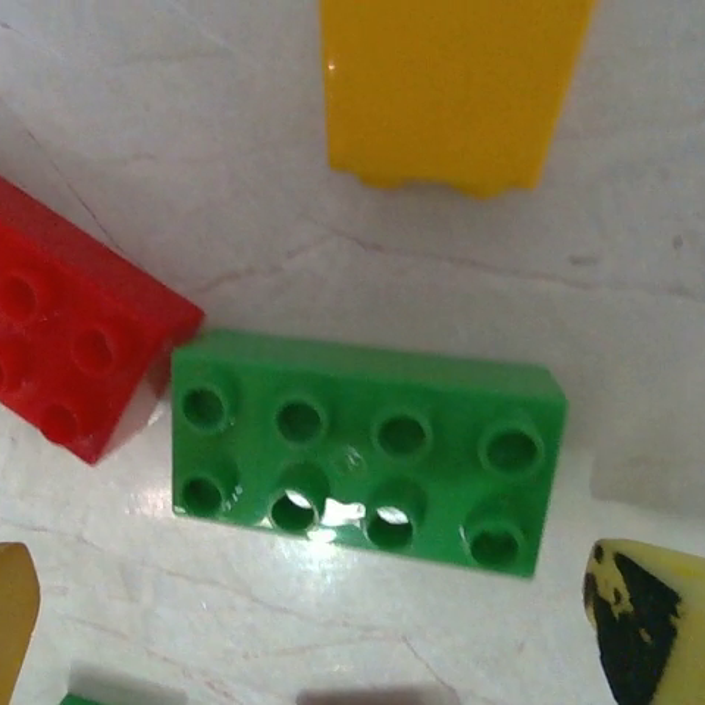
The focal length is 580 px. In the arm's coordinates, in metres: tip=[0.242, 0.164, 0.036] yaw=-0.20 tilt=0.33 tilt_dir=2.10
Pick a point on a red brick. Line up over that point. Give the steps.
Red brick: pixel (0, 331)
Where the gripper would land: (317, 550)
Gap right in the image ≈ -0.059 m
Gap up in the image ≈ 0.037 m
Image right, in the arm's axes = (cos(yaw), sin(yaw)) = (cos(-0.20), sin(-0.20)) = (0.980, -0.199)
Image up, in the arm's axes = (-sin(yaw), cos(yaw)) = (0.199, 0.980)
Move = gap right × image right + gap up × image up = -0.059 × (0.980, -0.199) + 0.037 × (0.199, 0.980) = (-0.050, 0.048) m
Goal = tip + move = (0.242, 0.164) + (-0.050, 0.048) = (0.192, 0.212) m
Length of the move = √((-0.050)² + 0.048²) = 0.069 m
Lined up before moving (within 0.02 m)? 0.069 ≥ 0.02, so no
